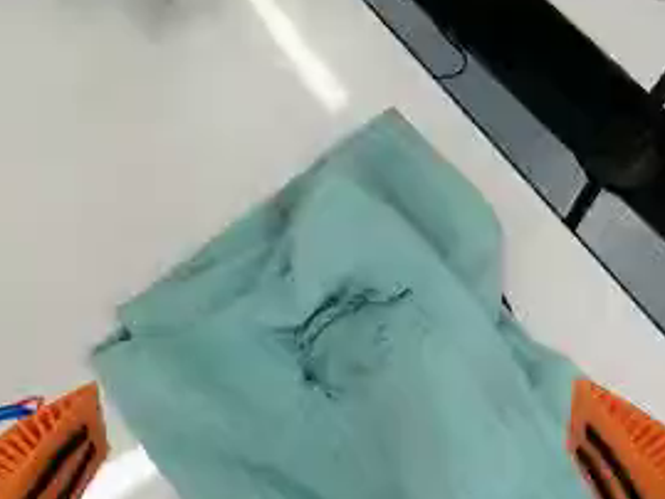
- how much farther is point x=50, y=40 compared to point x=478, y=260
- 9.8 cm
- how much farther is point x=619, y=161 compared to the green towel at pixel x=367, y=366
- 7.7 cm
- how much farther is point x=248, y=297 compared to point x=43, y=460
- 13.5 cm
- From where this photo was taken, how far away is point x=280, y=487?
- 25.5 cm
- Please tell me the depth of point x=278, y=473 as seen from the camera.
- 25.6 cm
